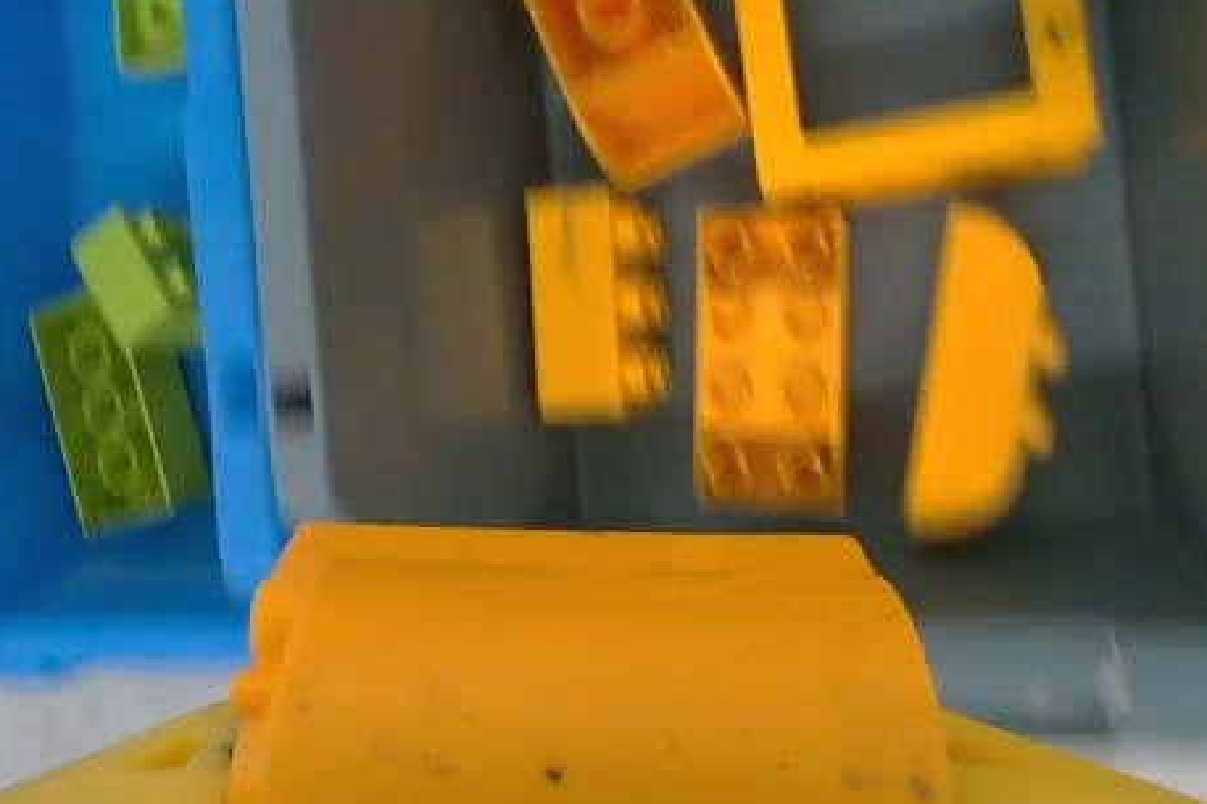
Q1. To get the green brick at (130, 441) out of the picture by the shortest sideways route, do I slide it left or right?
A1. Left.

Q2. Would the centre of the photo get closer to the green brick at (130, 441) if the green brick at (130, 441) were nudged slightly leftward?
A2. No.

